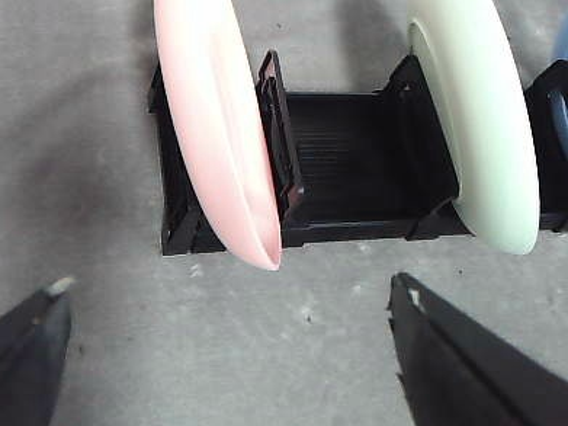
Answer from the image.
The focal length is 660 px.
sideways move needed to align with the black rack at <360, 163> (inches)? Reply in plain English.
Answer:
To line the gripper up with the black rack at <360, 163>, it needs to move 3.7 in right.
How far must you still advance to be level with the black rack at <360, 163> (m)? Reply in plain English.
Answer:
In the gripper's forward direction, the gap from the tips to the black rack at <360, 163> measures 0.349 m.
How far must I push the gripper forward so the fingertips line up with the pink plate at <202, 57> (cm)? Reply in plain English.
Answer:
Only counting the approach direction, the pink plate at <202, 57> is forward of the fingertip plane by 17.7 cm.
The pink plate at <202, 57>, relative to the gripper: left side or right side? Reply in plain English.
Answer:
The lateral correction needed for the pink plate at <202, 57> is to the left.
